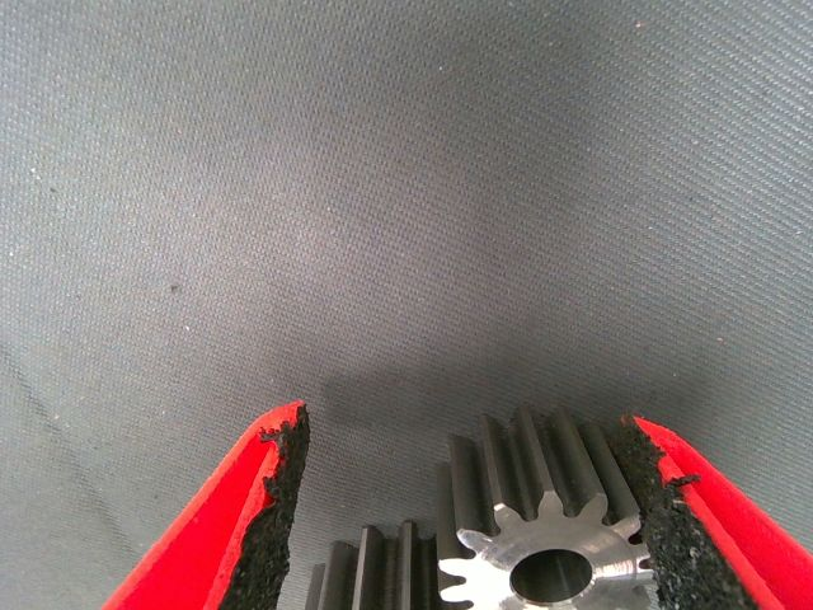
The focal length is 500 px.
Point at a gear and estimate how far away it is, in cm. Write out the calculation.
Position in the image: (540, 515)
Endpoints: (438, 508), (638, 508)
Apparent size = 638 - 438 = 200 px
Real size ≈ 3.5 cm
Distance from the camera = focal length · real size / apparent size = 500 · 3.5 / 200 = 8.8 cm
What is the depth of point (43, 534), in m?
0.122
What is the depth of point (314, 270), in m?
0.092
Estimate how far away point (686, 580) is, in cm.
7.0
